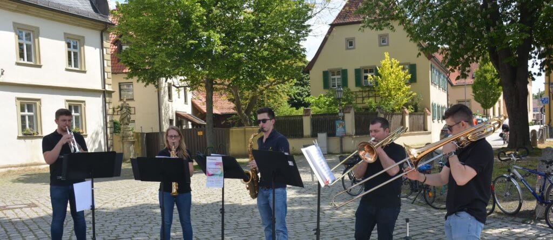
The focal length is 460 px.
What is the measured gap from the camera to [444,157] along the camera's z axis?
35.7 feet

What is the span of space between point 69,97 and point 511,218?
20.0 metres

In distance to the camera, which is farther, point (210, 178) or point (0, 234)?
point (0, 234)

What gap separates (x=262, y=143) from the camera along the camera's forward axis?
5.50 metres

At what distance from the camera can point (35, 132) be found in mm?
20500

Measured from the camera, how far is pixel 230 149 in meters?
26.0

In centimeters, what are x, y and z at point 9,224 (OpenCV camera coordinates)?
(-487, 190, 843)

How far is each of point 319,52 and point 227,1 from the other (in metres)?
15.6

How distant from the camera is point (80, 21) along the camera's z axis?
2264 cm

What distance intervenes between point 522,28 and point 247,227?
1221 cm

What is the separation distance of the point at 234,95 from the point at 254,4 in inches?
431

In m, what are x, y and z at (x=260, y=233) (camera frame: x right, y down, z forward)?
(-0.26, 1.80, 7.30)

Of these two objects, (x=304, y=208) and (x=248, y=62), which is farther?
(x=248, y=62)

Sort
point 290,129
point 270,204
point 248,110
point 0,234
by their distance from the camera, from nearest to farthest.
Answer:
point 270,204, point 0,234, point 290,129, point 248,110

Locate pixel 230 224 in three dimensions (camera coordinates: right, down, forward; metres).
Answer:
(-0.81, 1.83, 8.11)

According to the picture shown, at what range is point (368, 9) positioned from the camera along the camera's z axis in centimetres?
1920

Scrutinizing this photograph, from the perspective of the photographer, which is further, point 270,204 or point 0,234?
point 0,234

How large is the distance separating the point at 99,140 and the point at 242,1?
10817 millimetres

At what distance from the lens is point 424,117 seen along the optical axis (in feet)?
103

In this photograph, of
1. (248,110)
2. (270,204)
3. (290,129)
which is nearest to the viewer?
(270,204)

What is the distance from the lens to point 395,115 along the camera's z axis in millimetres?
27984

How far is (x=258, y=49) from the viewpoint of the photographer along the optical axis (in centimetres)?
2011

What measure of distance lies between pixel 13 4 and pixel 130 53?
5.24 meters
